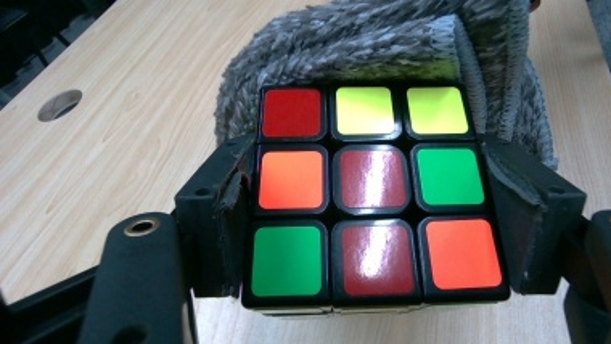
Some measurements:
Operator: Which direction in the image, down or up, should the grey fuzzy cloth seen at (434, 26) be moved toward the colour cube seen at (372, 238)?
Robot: down
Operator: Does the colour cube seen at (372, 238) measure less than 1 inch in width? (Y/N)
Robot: N
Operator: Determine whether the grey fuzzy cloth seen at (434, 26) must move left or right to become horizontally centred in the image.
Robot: left
